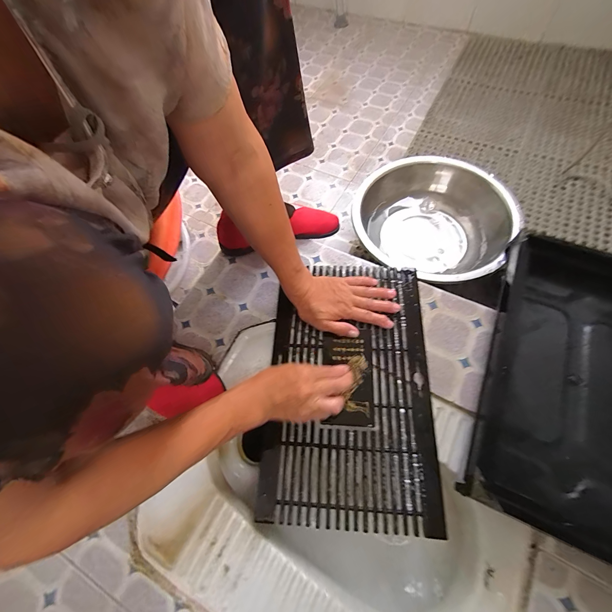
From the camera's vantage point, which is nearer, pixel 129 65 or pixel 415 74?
pixel 129 65

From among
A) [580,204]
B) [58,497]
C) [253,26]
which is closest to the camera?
[58,497]

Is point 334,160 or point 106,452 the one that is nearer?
point 106,452

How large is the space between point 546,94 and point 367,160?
60.9 centimetres

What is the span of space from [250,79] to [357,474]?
1.689 ft

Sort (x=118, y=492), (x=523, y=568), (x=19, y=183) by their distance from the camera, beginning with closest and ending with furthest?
1. (x=19, y=183)
2. (x=118, y=492)
3. (x=523, y=568)

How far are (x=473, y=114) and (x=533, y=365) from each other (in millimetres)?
796

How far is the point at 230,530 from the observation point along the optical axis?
0.385 meters

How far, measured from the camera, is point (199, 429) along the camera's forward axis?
0.325m

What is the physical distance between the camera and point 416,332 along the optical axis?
0.470 metres

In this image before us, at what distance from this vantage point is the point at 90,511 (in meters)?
0.237

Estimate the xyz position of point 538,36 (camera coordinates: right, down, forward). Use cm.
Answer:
(83.1, -96.3, 102.7)

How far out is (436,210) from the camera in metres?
0.686

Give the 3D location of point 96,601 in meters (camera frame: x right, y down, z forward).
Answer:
(-0.257, 0.363, 0.352)

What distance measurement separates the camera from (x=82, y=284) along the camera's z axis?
106mm

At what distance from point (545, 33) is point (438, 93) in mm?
490

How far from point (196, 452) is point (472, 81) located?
127.8 cm

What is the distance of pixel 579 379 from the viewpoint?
0.421 m

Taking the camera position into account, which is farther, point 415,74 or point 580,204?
point 415,74

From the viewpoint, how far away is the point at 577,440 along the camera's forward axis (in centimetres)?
38.8

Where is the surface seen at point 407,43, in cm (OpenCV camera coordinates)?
(39.8, -102.6, 112.1)

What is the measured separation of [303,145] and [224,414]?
0.423 metres

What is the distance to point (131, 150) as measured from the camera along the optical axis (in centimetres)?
21.8
